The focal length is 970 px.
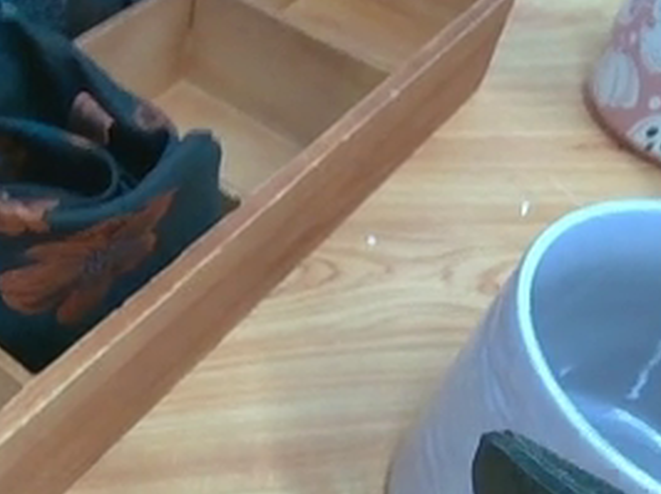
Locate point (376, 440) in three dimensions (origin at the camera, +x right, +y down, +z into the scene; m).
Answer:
(0.013, 0.056, 0.281)

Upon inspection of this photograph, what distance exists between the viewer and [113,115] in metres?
0.261

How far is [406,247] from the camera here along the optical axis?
34.2 centimetres

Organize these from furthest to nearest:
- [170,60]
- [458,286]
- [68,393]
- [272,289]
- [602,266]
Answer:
[170,60]
[458,286]
[272,289]
[602,266]
[68,393]

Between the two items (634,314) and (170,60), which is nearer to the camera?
(634,314)

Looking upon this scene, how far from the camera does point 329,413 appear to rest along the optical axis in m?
0.284

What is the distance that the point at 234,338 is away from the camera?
0.297m

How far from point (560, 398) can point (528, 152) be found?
215mm

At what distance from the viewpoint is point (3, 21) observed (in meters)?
0.264

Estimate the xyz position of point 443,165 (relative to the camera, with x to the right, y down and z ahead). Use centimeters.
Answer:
(4.2, -3.0, 37.9)

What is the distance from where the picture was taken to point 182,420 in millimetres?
271

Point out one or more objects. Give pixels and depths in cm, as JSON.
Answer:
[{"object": "wooden tray", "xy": [185, 309], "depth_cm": 25.5}]

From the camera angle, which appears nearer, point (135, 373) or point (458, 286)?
point (135, 373)

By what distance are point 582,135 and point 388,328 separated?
146 mm

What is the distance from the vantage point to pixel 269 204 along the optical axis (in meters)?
0.270

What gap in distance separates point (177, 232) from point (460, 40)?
0.158m

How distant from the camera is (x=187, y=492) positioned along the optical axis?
25.5 centimetres

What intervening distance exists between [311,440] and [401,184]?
0.401 feet
